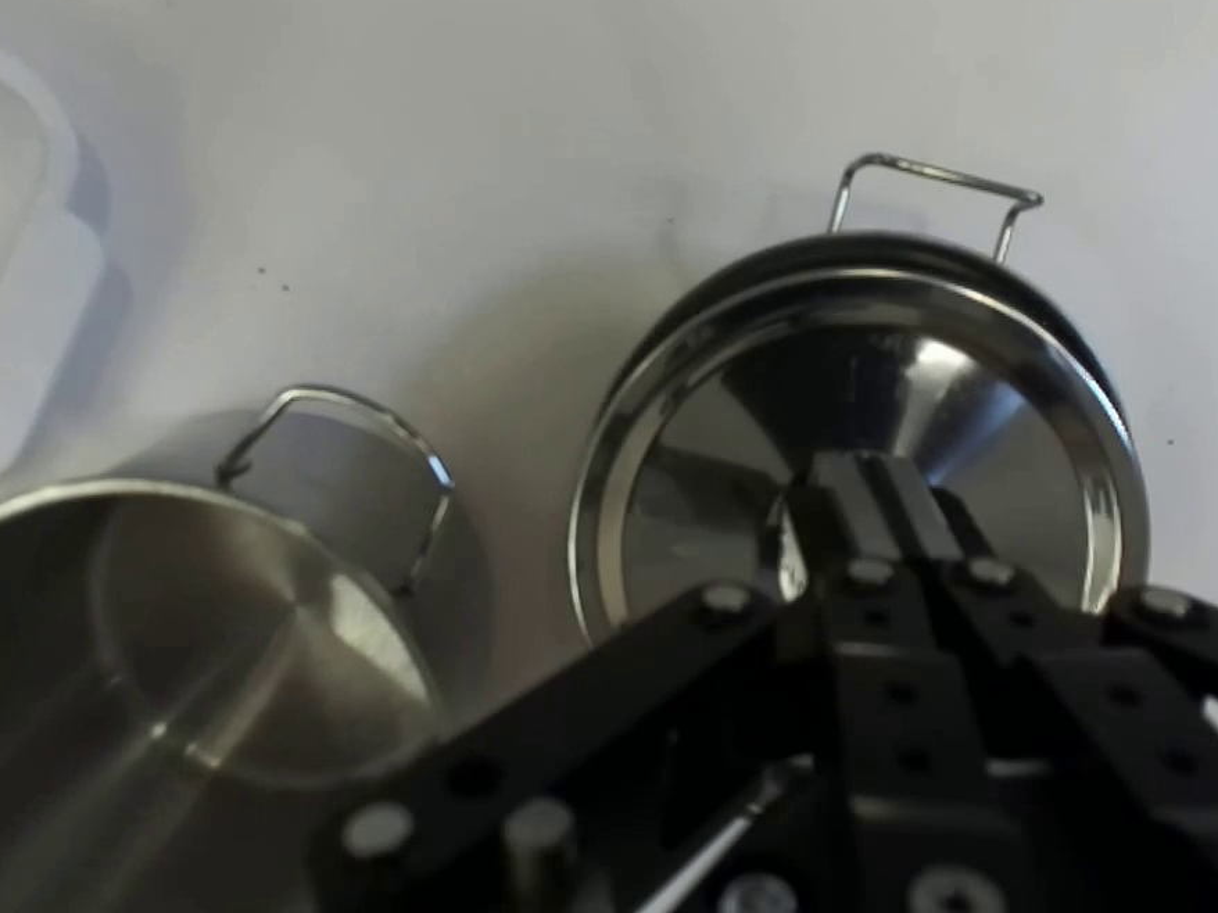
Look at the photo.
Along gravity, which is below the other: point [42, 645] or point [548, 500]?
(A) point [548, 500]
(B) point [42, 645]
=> (A)
